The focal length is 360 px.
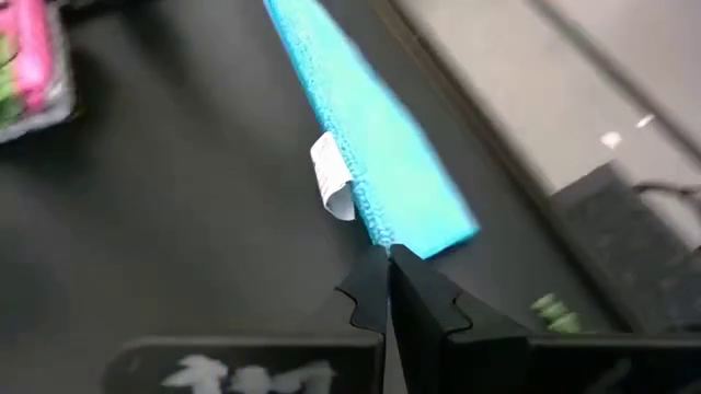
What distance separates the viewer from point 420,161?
415mm

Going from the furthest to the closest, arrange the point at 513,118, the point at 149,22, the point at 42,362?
the point at 513,118 > the point at 149,22 > the point at 42,362

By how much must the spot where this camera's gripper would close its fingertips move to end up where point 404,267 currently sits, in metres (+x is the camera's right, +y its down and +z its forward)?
(0.002, -0.002, -0.021)

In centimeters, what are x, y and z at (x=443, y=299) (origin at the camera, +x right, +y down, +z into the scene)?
(1.8, 2.0, 7.0)

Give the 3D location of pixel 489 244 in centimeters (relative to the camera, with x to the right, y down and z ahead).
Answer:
(15.0, 5.0, 38.9)

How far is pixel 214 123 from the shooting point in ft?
1.529

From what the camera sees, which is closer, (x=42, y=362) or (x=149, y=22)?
(x=42, y=362)

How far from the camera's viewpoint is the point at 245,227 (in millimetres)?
407

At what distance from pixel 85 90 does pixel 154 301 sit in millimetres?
336

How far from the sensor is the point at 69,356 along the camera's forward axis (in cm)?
36.1

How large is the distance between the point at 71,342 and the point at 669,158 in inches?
71.95

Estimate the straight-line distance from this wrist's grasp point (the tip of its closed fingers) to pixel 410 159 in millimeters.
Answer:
318

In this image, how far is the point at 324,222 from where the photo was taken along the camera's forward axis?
40.5 centimetres

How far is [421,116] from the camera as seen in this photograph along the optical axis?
458 millimetres

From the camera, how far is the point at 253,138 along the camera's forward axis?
0.454m

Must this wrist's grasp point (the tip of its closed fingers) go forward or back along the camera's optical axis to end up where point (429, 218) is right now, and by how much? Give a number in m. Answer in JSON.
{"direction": "forward", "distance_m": 0.277}

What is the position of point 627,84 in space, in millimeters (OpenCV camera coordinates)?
(1164, -486, 1487)

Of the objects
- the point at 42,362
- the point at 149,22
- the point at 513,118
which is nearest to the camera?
the point at 42,362

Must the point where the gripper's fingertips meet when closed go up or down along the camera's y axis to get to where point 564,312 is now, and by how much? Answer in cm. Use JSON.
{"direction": "down", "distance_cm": 9.7}

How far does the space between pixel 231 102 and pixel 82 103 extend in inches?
8.40

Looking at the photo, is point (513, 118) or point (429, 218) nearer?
point (429, 218)

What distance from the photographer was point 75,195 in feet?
1.424

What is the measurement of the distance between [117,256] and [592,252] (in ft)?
1.710

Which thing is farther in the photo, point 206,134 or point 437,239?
point 206,134

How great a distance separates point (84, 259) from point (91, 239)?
25mm

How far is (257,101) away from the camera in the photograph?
1.564 ft

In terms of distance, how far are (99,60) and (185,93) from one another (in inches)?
6.31
